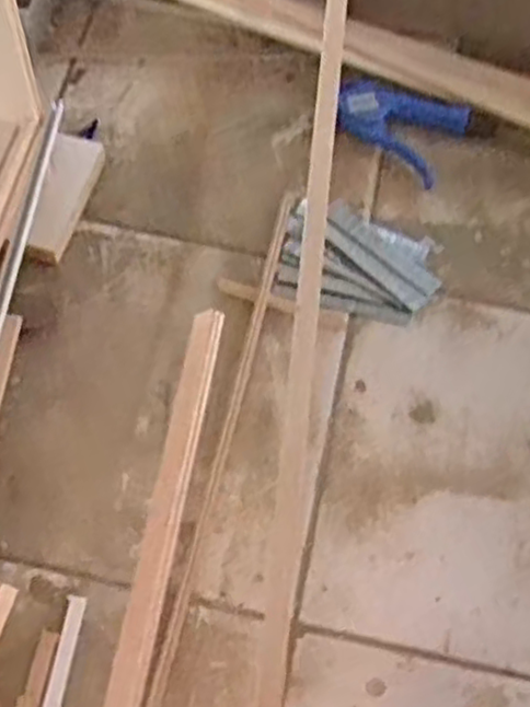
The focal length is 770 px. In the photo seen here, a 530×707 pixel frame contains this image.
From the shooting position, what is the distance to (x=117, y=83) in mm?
762

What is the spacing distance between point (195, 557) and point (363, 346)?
22.3 cm

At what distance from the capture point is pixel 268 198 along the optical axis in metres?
0.711

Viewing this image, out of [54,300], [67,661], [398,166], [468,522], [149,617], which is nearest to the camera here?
[149,617]

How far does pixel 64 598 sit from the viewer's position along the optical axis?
522 mm

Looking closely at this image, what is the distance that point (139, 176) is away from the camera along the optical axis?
0.710 m

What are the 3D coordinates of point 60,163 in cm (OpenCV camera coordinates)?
(-17.4, -15.8, 67.7)

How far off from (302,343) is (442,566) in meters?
0.194

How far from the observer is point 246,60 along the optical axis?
2.588 feet

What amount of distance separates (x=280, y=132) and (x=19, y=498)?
0.412 m

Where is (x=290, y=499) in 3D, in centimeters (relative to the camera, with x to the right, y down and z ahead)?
(1.7, 9.9, 51.5)

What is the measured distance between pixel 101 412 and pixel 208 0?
40.3cm

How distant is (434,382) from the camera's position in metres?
0.631

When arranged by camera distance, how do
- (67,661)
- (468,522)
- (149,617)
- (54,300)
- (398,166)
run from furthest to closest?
(398,166)
(54,300)
(468,522)
(67,661)
(149,617)

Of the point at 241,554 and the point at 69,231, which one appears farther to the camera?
the point at 69,231

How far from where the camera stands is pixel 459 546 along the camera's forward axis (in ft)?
1.853

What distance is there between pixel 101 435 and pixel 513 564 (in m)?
0.325

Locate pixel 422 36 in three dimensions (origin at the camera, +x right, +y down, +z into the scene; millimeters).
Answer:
(148, -296, 802)

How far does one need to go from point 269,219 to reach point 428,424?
228 millimetres

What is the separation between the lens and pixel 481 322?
2.188ft

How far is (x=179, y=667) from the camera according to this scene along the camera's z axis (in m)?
0.504

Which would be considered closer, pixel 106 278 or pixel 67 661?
pixel 67 661

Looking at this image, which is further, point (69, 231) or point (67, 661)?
point (69, 231)
